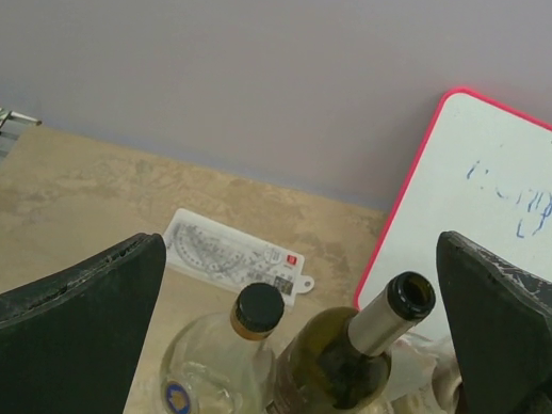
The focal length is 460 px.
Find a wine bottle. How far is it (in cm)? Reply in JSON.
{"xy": [333, 366], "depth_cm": 31.7}
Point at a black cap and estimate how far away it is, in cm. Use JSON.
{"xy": [257, 305], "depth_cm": 26.6}
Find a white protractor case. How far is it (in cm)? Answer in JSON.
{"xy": [216, 254], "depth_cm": 55.8}
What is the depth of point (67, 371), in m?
0.092
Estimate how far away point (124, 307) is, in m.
0.118
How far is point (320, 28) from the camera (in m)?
0.488
